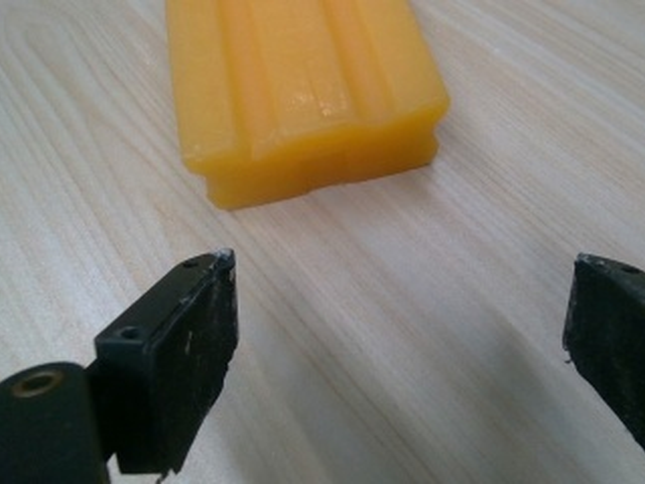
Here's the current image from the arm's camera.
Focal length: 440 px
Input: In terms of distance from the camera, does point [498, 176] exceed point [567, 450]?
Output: yes
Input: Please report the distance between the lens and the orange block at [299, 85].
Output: about 118 millimetres
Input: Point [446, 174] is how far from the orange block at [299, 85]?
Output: about 52 millimetres
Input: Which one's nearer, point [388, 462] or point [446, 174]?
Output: point [388, 462]
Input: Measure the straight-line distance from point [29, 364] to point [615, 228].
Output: about 172 millimetres
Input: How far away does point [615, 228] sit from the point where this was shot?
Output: about 121 millimetres
